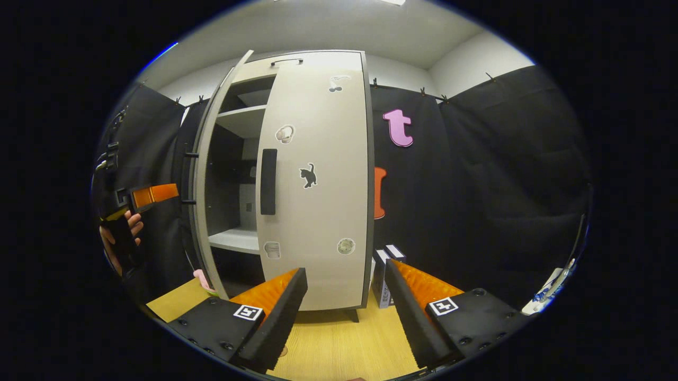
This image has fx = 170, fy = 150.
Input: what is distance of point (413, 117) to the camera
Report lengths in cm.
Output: 102.0cm, roughly.
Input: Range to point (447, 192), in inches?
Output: Depth: 39.3in.
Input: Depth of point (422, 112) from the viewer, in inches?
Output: It's about 40.1in away.
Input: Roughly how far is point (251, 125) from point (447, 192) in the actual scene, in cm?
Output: roughly 121.9cm
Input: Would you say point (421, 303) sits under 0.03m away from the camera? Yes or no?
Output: No.
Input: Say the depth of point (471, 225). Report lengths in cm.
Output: Approximately 83.2cm.
